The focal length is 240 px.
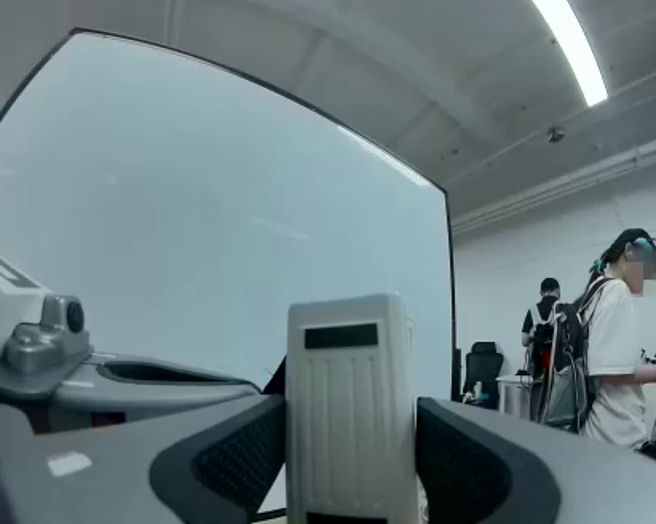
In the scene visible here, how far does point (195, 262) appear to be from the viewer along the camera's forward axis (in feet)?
1.449

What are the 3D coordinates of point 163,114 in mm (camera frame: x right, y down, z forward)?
(-372, -335, 452)

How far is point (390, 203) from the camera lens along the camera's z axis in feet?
2.453

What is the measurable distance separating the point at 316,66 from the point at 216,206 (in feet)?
8.206

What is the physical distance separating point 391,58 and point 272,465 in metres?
2.720

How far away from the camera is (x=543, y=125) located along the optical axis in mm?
1761

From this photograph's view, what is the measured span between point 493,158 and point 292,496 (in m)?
3.281

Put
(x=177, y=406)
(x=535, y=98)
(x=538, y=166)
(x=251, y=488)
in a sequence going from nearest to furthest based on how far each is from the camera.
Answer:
1. (x=251, y=488)
2. (x=177, y=406)
3. (x=535, y=98)
4. (x=538, y=166)

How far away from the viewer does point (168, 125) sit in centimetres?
45.5

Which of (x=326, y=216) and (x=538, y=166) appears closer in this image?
(x=326, y=216)

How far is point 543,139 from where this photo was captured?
1.866 m

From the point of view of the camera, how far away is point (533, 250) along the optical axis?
2251 millimetres

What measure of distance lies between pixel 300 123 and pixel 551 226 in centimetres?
296.6

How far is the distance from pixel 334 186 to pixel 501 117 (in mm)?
2497

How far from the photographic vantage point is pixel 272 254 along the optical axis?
52.3cm

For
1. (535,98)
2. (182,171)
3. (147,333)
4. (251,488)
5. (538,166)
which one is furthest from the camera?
(538,166)

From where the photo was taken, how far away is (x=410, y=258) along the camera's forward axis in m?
0.746

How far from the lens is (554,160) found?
195.4cm

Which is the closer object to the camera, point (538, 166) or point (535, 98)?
point (535, 98)

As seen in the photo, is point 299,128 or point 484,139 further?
point 484,139

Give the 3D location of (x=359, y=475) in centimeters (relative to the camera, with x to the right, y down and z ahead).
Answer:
(1.0, 7.7, 6.8)

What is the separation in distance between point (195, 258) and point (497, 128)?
9.656 feet

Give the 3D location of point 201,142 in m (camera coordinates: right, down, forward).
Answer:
(-0.282, -0.266, 0.488)
